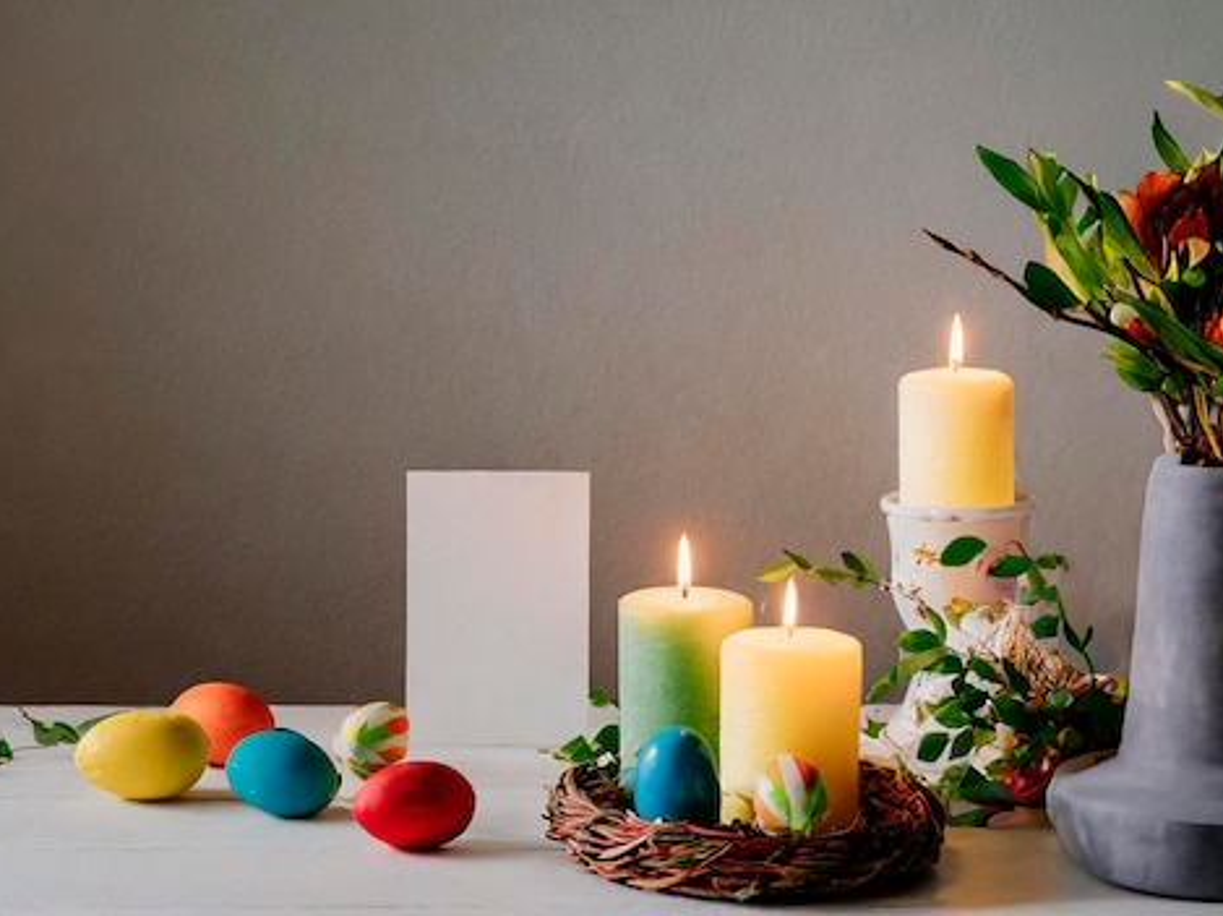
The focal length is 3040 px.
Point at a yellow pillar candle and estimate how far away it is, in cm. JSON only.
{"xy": [791, 711], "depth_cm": 139.8}
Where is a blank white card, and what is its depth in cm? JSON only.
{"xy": [496, 606], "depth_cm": 160.4}
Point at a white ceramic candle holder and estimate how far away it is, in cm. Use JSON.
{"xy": [945, 596], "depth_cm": 155.6}
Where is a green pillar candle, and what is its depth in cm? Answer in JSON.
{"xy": [674, 658], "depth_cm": 147.3}
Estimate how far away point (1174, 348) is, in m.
1.343
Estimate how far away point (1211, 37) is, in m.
1.776
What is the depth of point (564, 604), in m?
1.601
